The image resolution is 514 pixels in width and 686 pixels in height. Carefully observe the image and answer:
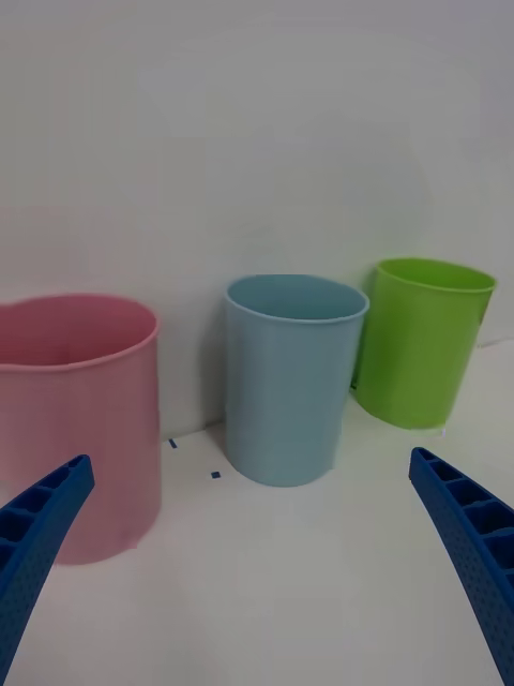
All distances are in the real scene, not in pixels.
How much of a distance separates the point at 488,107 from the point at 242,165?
16.51 inches

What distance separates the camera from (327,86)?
49.7 cm

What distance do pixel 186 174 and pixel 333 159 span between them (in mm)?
200

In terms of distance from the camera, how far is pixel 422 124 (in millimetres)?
583

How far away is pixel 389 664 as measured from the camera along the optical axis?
0.336 metres

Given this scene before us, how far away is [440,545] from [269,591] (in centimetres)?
19.3

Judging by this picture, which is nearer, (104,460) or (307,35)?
(104,460)

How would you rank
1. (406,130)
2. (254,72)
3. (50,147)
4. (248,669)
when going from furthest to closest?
(406,130) > (254,72) > (50,147) > (248,669)

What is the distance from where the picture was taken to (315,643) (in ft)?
1.146

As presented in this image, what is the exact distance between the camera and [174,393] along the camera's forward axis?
1.854ft

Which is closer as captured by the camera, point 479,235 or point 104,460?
point 104,460

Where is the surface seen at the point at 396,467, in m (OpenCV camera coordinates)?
(0.189, 0.164, 0.561)

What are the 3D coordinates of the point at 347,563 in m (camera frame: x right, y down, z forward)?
(0.093, 0.220, 0.423)

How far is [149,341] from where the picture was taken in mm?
358

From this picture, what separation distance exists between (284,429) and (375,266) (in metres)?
0.314

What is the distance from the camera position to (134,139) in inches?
16.58

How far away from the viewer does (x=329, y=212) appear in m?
0.569

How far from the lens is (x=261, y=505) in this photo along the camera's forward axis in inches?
19.27

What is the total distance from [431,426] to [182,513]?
393mm

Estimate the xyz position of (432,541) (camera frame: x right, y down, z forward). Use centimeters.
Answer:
(19.0, 21.1, 44.9)

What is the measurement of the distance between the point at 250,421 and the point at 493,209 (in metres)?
0.579

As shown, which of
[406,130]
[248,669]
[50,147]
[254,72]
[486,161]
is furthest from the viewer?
[486,161]

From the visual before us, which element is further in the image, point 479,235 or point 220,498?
point 479,235
